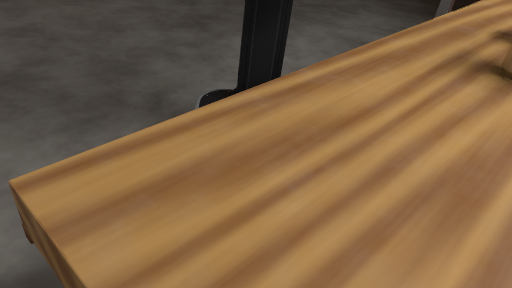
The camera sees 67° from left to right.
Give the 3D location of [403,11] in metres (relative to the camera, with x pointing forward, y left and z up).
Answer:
(3.917, -1.496, 1.344)

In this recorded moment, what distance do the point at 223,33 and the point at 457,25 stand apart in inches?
86.54

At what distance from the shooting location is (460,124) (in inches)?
18.91

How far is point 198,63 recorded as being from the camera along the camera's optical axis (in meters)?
2.39

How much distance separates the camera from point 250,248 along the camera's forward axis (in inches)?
11.37

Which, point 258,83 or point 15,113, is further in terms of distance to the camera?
point 15,113

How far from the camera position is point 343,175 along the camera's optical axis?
0.37 m

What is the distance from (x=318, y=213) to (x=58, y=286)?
104.8cm

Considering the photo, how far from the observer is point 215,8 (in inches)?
130.20

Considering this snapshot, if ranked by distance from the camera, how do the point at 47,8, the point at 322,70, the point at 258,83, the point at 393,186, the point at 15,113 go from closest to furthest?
1. the point at 393,186
2. the point at 322,70
3. the point at 258,83
4. the point at 15,113
5. the point at 47,8

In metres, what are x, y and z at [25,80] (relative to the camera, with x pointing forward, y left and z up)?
(1.994, 1.190, 0.328)

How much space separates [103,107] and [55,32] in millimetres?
1028

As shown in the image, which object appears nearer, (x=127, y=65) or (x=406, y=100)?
(x=406, y=100)

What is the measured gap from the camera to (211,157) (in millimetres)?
371

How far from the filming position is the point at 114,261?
26.7 centimetres

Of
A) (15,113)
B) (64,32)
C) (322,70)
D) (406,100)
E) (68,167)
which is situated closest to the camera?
(68,167)

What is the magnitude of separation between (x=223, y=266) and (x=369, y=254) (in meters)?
0.11

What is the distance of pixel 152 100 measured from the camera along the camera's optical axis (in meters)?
1.98

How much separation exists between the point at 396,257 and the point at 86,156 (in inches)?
10.98

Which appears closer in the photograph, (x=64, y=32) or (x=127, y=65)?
(x=127, y=65)

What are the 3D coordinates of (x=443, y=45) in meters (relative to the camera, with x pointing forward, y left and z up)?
(0.718, -0.349, 0.183)

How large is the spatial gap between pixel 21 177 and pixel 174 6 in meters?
3.17

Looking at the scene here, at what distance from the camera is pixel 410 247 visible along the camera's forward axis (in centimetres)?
30.8
